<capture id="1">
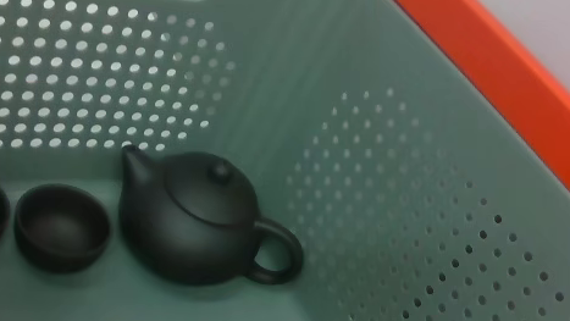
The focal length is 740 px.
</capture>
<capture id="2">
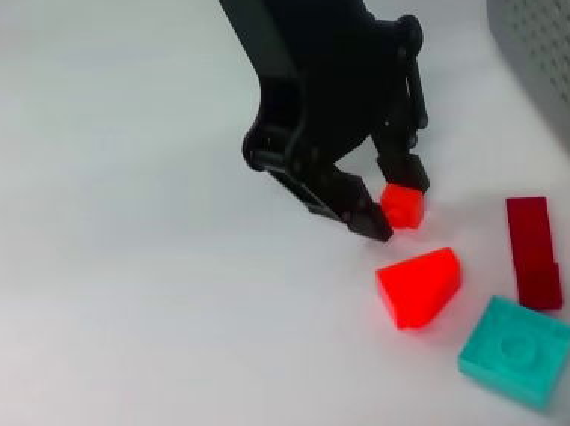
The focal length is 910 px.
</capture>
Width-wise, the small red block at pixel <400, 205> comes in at 17 mm.
